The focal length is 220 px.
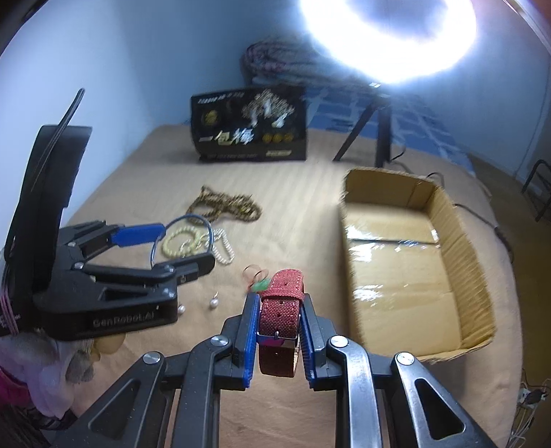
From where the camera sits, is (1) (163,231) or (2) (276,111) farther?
(2) (276,111)

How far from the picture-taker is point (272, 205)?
354mm

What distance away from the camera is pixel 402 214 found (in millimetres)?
319

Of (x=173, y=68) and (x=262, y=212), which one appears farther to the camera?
(x=173, y=68)

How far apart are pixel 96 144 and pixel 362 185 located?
25.46 inches

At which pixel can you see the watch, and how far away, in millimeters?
(280, 306), 100 millimeters

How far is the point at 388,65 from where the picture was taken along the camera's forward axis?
24.6cm

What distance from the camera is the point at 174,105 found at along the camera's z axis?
665mm

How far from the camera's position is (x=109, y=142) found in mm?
471

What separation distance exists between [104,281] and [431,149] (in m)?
0.740

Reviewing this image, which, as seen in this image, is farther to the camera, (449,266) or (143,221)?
(143,221)

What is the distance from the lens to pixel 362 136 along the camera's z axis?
550mm

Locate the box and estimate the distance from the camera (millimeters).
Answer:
[409,264], 258 millimeters

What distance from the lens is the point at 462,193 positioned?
0.366 metres

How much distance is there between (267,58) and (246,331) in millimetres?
1189

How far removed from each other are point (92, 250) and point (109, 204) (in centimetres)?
35.3

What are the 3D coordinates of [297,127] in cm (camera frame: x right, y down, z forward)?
(4.2, -18.5, 39.4)

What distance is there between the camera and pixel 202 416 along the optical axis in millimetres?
38

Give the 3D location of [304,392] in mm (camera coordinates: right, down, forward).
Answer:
(30, 167, 174)
